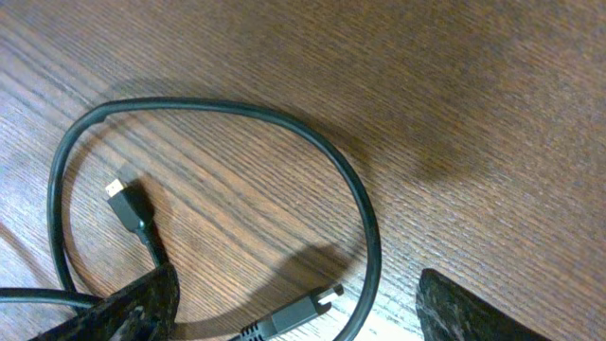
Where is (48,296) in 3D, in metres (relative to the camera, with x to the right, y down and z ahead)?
(-0.127, 0.064, 0.153)

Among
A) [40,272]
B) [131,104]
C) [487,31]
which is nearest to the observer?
[487,31]

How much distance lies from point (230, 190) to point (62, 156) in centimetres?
9.7

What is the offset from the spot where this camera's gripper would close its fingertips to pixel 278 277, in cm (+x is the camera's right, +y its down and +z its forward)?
(-1.0, 1.9, 5.9)

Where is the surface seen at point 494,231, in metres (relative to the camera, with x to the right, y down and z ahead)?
(0.085, 0.027, 0.134)

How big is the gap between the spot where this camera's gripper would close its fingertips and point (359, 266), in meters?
0.059

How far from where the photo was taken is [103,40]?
0.162 m

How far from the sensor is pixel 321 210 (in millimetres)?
147

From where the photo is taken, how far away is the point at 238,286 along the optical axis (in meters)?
0.158

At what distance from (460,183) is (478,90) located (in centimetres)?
4.1

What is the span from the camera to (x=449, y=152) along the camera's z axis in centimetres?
13.5

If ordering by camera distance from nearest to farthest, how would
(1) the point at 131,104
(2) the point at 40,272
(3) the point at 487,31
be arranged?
(3) the point at 487,31 → (1) the point at 131,104 → (2) the point at 40,272

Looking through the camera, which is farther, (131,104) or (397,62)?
(131,104)

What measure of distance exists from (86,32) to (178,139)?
0.078 m

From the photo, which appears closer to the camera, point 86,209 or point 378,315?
point 378,315

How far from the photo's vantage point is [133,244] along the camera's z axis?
168 millimetres

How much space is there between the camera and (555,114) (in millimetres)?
126

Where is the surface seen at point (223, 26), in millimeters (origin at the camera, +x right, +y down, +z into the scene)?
(-37, -69, 149)

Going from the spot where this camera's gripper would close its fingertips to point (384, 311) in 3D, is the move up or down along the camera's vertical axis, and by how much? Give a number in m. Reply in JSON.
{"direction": "down", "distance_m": 0.032}

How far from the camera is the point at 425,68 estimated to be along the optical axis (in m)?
0.134

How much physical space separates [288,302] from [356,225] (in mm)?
51

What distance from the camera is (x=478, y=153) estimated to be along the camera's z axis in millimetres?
132

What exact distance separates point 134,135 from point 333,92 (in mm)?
107

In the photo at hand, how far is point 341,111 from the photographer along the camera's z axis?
0.142 meters

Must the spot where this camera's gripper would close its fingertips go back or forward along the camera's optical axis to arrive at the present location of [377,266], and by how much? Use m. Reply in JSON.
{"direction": "forward", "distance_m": 0.041}

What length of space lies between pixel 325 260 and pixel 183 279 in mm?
78
